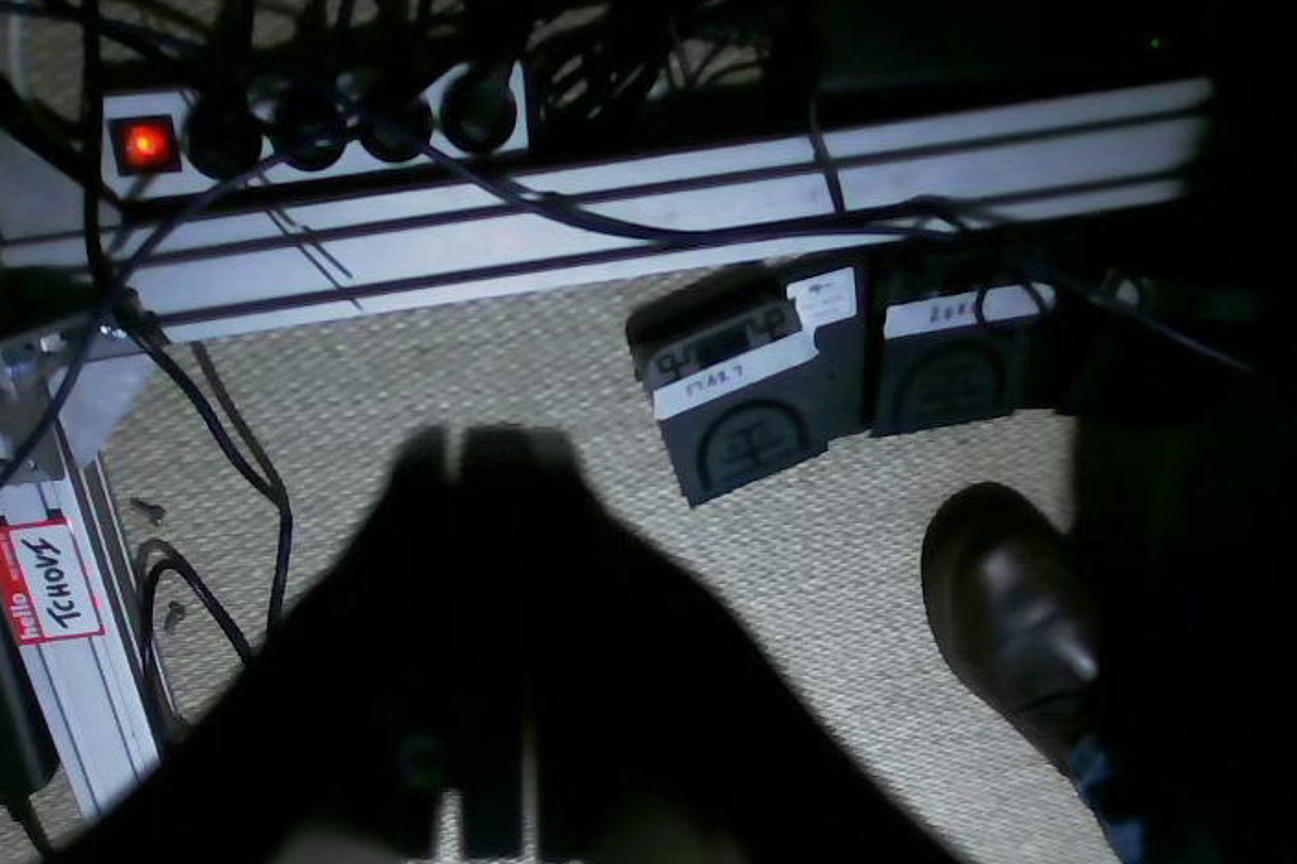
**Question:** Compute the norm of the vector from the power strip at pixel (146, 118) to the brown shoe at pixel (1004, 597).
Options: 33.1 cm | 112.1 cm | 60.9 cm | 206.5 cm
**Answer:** 60.9 cm

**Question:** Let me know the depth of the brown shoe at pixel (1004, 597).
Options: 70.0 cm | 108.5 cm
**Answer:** 70.0 cm

